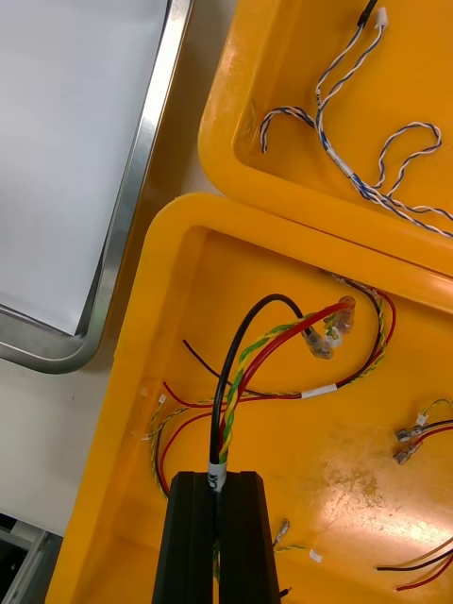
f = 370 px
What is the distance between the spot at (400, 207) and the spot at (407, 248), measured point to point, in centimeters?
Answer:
5.9
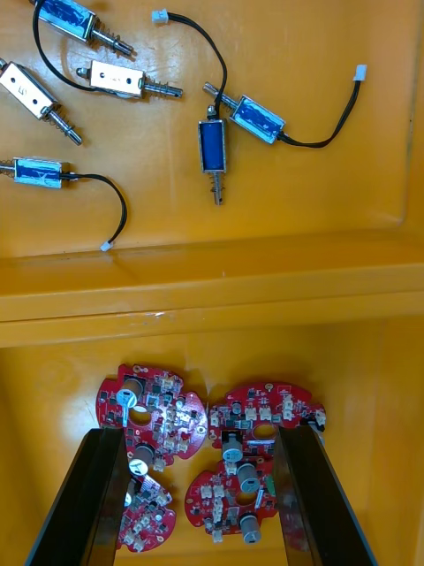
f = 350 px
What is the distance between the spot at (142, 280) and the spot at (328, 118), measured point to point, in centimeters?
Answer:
15.1
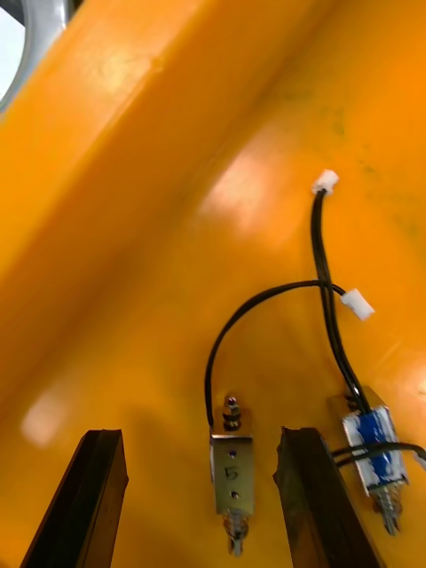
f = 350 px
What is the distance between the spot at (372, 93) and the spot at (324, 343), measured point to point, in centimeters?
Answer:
8.5
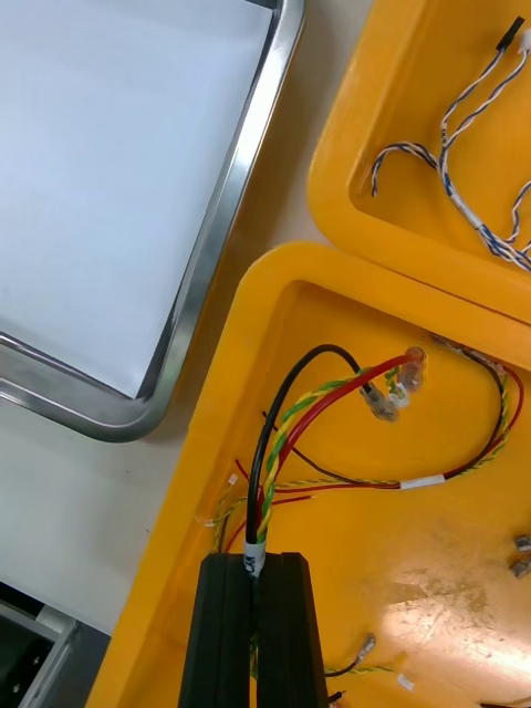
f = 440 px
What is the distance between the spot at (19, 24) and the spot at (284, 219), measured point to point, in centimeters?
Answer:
17.1
